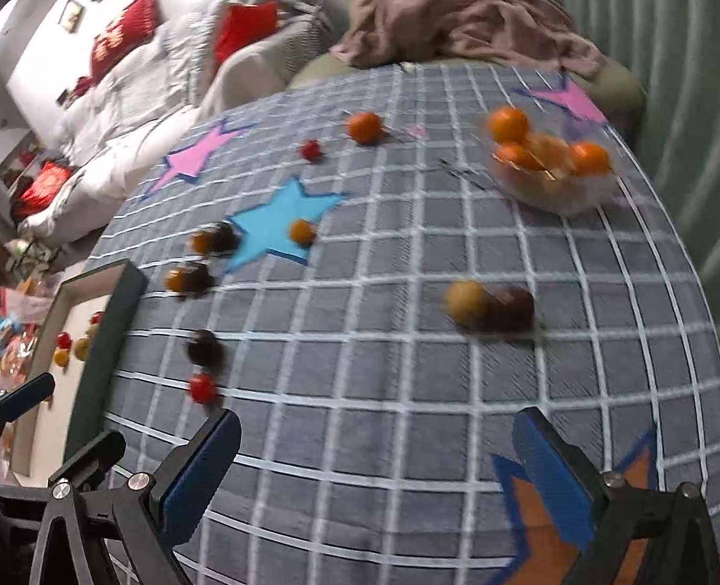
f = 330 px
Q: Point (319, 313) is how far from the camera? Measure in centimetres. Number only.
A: 21.6
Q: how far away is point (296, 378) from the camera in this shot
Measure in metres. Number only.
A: 0.193
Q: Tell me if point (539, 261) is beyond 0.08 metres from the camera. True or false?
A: True.
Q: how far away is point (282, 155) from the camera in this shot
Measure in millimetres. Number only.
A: 360
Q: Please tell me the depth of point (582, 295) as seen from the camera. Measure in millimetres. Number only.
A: 175
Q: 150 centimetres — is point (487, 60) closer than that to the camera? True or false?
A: True.
